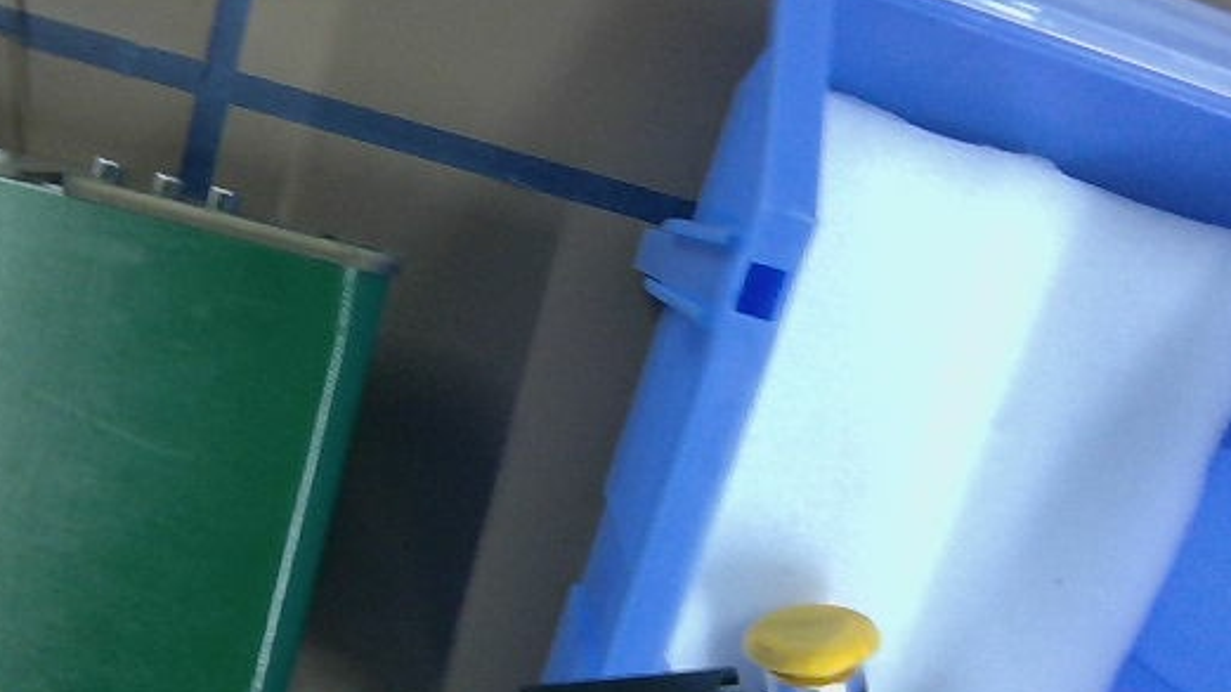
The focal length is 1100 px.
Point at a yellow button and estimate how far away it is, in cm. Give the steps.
Position in the image: (811, 645)
Edges: (745, 645), (877, 645)
Size in pixels = 877 - 745 = 132 px
Real size: about 3.7 cm
Distance from the camera = focal length * real size / size in pixels = 1100 * 3.7 / 132 = 30.8 cm
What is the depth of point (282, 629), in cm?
29.3
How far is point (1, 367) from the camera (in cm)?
27.4
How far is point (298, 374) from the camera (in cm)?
27.9
